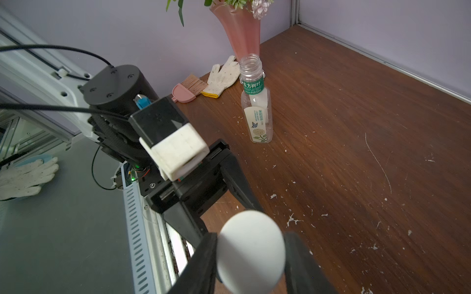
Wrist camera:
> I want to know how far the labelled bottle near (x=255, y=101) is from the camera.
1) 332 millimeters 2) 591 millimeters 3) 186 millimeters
1)
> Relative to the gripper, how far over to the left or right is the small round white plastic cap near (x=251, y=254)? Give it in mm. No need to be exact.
3 millimeters to the right
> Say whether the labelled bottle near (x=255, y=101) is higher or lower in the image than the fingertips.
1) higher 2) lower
1)
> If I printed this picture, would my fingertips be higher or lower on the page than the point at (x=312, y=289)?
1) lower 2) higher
2)
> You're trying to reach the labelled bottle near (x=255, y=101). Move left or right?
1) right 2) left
1)
